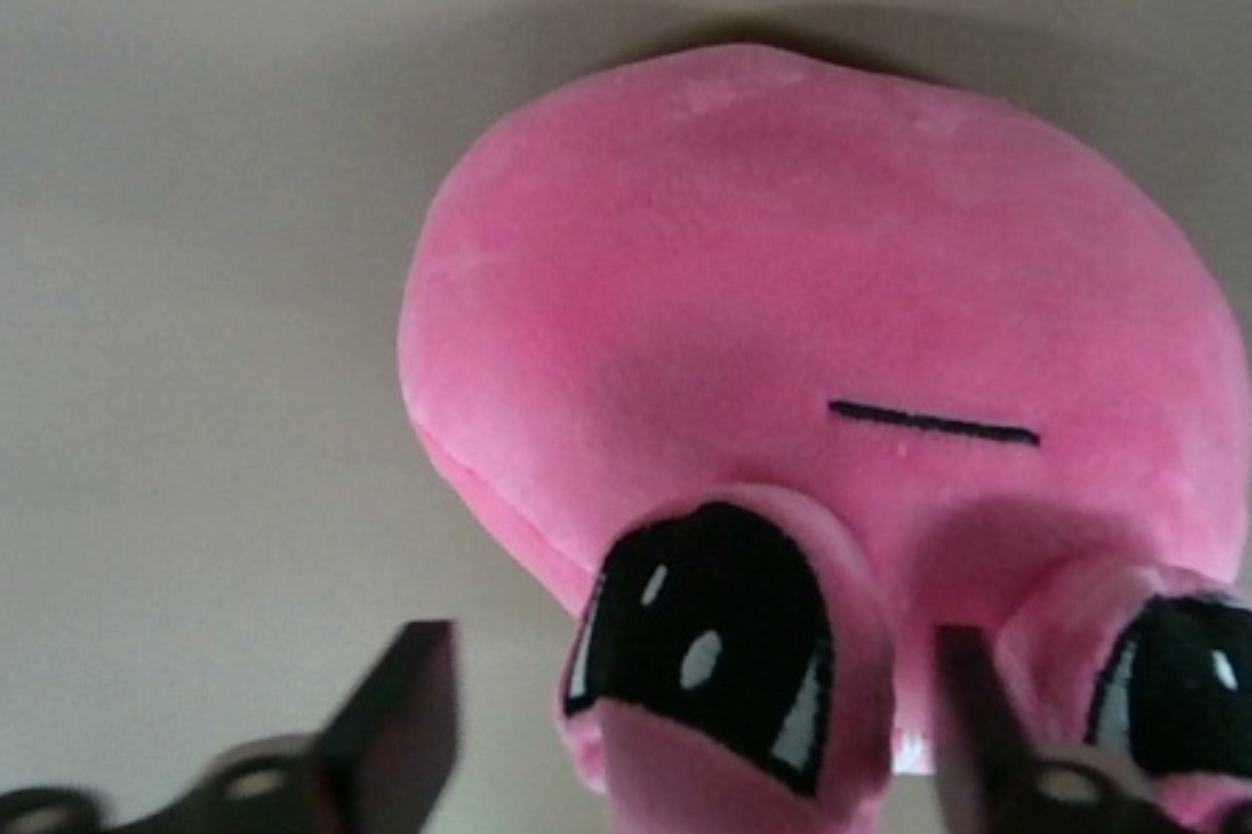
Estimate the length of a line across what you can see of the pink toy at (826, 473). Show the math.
Physical span ≈ 14.6 cm
Edges: (529, 568), (1239, 342)
Span in the image = √((1239 − 529)² + (568 − 342)²) = 745 px
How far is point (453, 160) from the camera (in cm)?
29.3
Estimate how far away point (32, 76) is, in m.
0.278
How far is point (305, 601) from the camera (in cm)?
39.3
